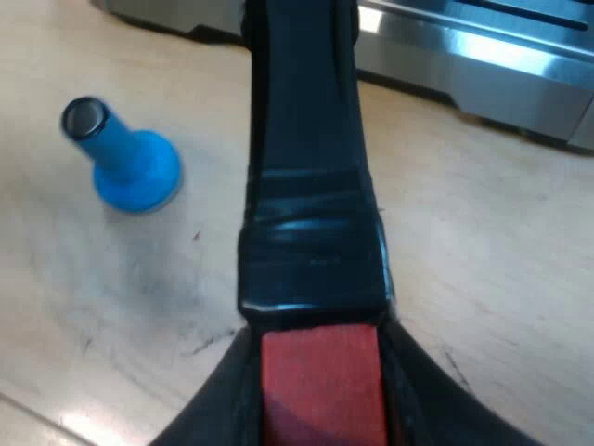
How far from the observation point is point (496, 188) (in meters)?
0.310

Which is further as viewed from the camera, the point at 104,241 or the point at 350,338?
the point at 104,241

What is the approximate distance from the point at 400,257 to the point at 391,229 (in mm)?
17

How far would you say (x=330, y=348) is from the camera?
0.090 metres

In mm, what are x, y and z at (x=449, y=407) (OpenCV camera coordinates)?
(19, 23, 76)

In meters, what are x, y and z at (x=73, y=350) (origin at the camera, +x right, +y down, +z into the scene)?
(-0.126, 0.064, 0.310)

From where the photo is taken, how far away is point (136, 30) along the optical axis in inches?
14.84

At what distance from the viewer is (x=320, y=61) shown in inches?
4.34

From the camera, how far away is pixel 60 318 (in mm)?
317

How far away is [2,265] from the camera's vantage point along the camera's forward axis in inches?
13.10

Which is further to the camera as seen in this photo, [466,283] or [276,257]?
[466,283]

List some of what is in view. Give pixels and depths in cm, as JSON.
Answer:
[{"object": "blue tamper", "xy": [126, 158], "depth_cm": 29.7}, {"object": "espresso machine", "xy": [483, 56], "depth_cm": 27.6}]

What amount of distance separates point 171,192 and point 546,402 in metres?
0.224

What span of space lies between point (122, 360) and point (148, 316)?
0.027 meters

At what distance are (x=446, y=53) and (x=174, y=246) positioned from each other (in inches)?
7.01

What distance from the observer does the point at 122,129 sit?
11.26 inches

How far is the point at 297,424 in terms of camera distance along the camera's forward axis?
0.087m

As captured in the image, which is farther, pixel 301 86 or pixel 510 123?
pixel 510 123
